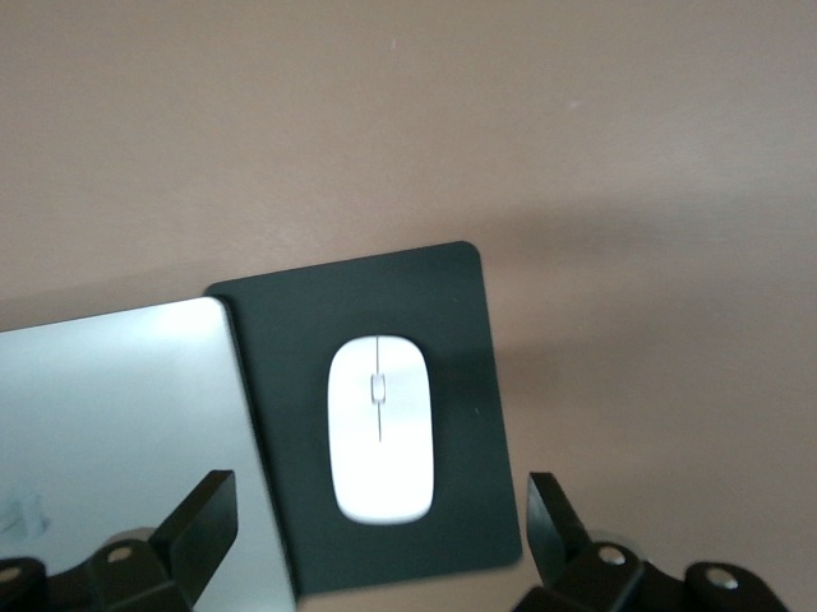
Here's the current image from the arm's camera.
how far the mouse at 379,429 from gripper fingers
Use millimetres. Approx. 115mm.
